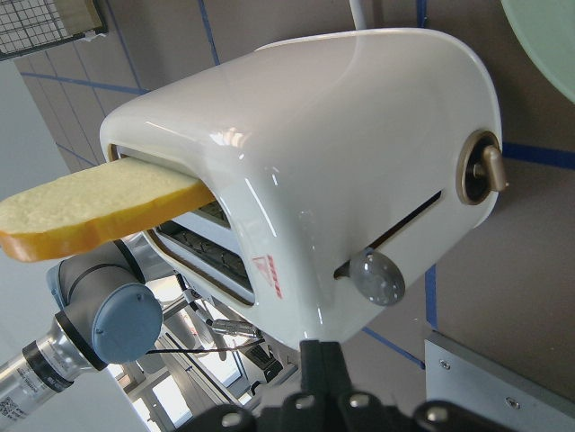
### Can you tell how far the spot at (x=551, y=364) is from the camera? [centimeters] Answer in JSON.
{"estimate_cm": 29.7}

### Estimate the distance between the camera and the spot at (x=455, y=237). [centimeters] Answer in JSON.
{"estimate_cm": 22.5}

### Could you estimate how far the spot at (x=498, y=223) is from the camera? [centimeters] Answer in JSON.
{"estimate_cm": 27.4}

